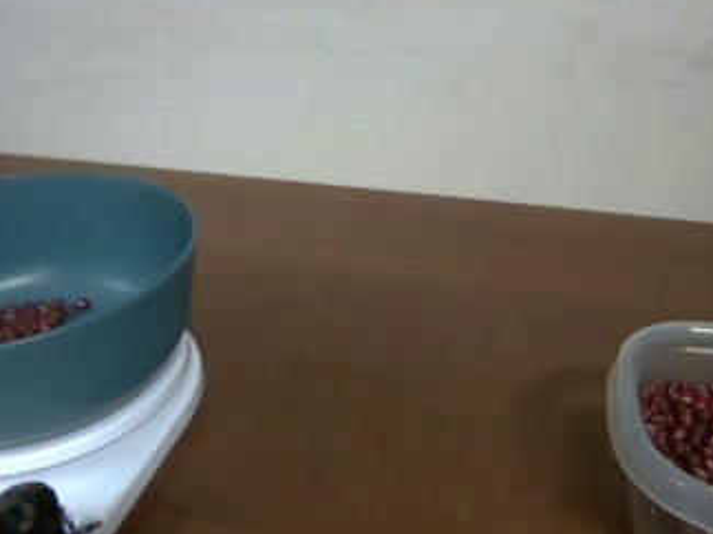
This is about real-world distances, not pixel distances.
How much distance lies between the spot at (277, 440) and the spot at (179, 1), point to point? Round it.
0.42 meters
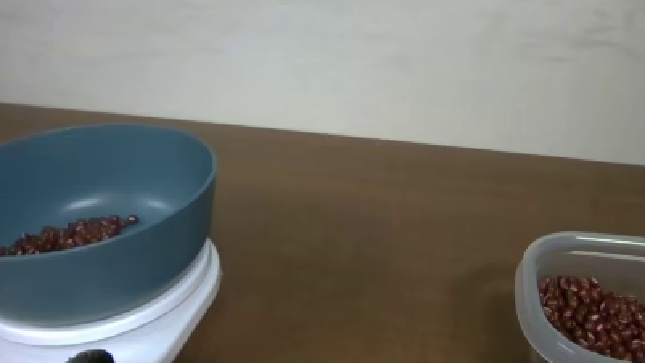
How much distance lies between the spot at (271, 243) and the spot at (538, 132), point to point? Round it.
0.34 meters
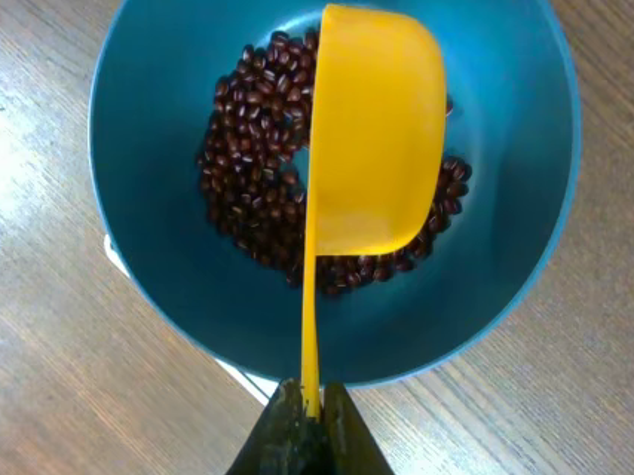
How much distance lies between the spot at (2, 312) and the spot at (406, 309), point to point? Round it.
0.29 meters
